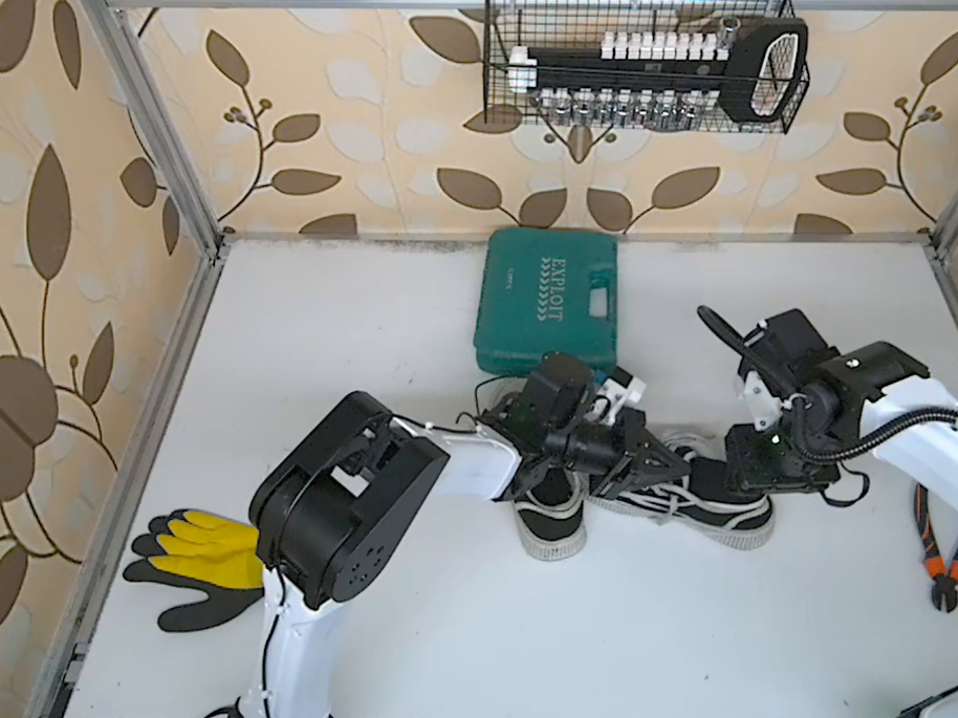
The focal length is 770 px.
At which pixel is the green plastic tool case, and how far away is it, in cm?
(546, 292), 109.2 cm
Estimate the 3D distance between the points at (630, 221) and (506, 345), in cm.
34.6
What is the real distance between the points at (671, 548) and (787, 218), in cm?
59.5
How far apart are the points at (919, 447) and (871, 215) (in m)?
0.772
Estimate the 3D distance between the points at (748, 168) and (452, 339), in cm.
51.7
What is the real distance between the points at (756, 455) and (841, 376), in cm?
18.2
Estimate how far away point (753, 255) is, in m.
1.227
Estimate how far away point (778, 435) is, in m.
0.726
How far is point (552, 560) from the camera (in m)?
0.884
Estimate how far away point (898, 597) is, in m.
0.872
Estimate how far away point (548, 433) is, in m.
0.780
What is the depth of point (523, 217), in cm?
123.8
